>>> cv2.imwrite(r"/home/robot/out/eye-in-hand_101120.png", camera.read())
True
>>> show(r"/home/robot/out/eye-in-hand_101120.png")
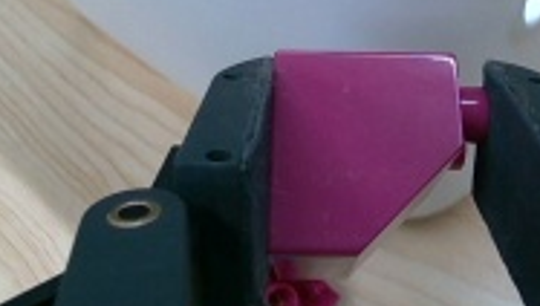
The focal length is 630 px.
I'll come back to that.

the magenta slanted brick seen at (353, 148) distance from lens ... 9.7 centimeters
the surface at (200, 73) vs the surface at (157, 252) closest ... the surface at (157, 252)
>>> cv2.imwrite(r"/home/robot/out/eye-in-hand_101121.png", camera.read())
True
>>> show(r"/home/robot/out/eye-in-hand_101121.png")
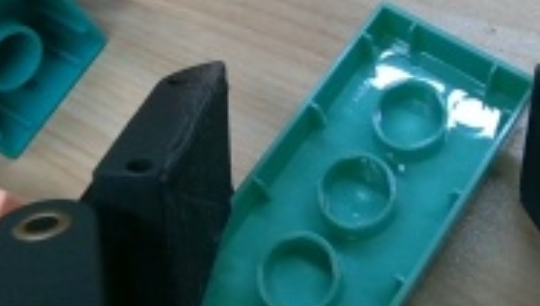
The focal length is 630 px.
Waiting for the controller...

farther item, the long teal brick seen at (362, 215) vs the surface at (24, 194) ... the surface at (24, 194)
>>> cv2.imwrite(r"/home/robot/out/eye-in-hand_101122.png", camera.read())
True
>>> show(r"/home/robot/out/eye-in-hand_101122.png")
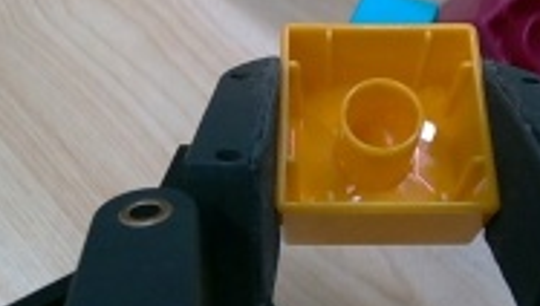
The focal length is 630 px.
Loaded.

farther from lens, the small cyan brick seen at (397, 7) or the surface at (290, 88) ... the small cyan brick seen at (397, 7)
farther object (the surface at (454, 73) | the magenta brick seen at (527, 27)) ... the magenta brick seen at (527, 27)
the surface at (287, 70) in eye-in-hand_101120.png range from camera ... 10.5 centimeters
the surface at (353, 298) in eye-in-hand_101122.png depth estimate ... 14.9 centimeters
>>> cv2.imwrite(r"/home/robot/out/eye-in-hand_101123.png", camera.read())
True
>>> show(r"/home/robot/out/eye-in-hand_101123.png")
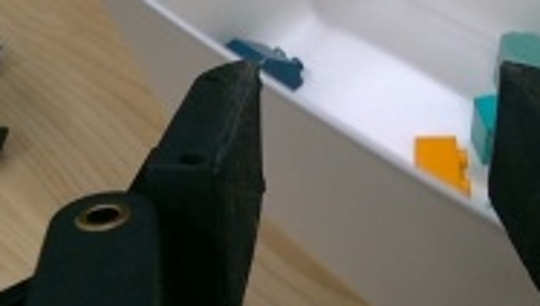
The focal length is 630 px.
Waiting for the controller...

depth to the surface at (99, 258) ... 6.5 centimeters
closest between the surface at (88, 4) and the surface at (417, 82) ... the surface at (417, 82)
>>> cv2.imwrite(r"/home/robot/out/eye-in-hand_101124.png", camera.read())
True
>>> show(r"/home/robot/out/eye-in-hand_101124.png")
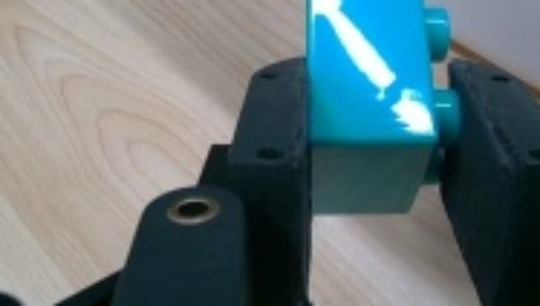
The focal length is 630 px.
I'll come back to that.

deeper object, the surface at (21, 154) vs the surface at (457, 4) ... the surface at (21, 154)
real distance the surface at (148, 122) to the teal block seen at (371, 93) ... 16.4 centimeters
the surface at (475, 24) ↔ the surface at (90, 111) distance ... 15.3 centimeters
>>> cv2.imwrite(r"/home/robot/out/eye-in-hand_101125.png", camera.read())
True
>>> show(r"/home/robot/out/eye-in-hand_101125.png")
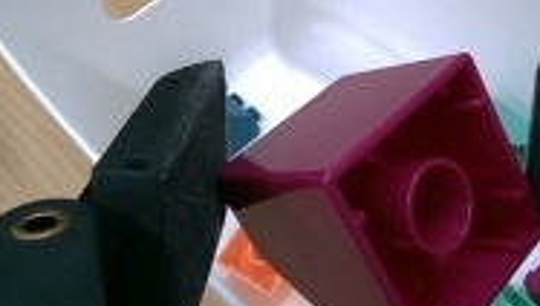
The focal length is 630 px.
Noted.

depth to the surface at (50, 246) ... 6.8 centimeters
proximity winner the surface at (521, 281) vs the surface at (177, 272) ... the surface at (177, 272)
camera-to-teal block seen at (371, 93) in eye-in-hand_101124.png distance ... 9.7 centimeters
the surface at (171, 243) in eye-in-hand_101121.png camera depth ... 7.3 centimeters
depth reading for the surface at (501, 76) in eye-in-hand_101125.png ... 30.4 centimeters
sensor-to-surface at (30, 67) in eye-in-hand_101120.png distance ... 33.5 centimeters
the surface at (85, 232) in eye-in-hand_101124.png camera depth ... 22.7 centimeters
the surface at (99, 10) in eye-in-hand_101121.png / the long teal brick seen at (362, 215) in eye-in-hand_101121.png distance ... 7.8 centimeters
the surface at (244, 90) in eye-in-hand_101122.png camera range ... 9.5 centimeters
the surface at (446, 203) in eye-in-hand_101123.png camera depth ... 14.2 centimeters
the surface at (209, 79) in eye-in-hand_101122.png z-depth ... 18.7 centimeters
